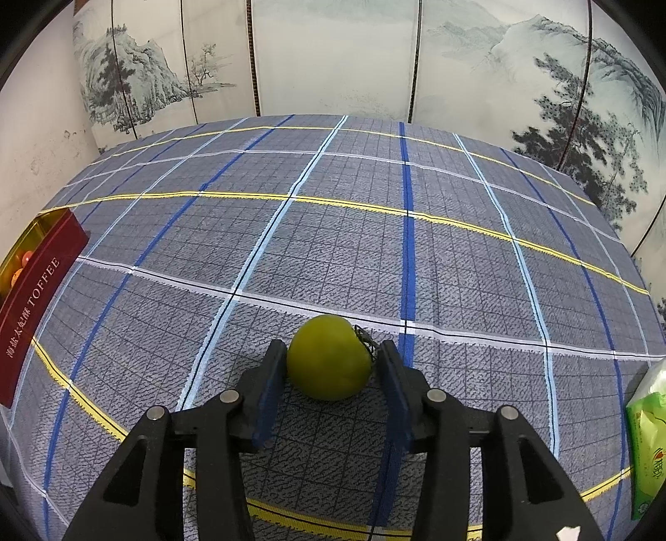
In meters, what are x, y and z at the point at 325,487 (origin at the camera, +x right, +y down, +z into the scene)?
(-0.002, 0.088, 0.084)

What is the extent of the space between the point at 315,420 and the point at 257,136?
385 millimetres

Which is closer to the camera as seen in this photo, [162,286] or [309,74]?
[162,286]

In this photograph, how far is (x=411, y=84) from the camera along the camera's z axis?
545 mm

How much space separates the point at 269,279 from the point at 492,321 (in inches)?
5.68

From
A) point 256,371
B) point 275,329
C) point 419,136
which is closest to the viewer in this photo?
point 256,371

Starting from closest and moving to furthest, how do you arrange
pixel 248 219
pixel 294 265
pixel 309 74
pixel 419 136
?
1. pixel 294 265
2. pixel 248 219
3. pixel 419 136
4. pixel 309 74

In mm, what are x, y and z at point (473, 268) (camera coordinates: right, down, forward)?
(103, -10, 163)

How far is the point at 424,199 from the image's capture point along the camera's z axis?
0.716ft

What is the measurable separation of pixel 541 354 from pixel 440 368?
7.8 cm

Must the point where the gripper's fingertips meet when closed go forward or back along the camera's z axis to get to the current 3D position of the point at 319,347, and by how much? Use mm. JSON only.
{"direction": "back", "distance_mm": 33}

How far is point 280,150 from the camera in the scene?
0.29m

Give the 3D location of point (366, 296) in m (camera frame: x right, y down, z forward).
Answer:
(0.021, 0.008, 0.149)

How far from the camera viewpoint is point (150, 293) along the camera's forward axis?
149 millimetres

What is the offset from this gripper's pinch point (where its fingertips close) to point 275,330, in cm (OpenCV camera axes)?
(-3.1, -1.0, 0.5)

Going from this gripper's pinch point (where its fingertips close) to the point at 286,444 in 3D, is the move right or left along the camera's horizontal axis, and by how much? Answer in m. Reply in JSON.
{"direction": "left", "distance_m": 0.021}

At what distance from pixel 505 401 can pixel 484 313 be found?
0.189 feet

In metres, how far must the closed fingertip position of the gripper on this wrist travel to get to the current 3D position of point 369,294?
0.04

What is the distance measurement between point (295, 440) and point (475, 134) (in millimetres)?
820

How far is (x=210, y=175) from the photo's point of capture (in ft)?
0.84

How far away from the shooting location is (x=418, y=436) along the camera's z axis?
0.06m

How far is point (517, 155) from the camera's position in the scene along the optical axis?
0.36m

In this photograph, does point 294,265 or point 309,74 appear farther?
point 309,74

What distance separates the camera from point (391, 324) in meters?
0.14

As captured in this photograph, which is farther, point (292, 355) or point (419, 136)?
point (419, 136)

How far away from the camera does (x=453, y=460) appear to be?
0.05m

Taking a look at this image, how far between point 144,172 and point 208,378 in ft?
1.19
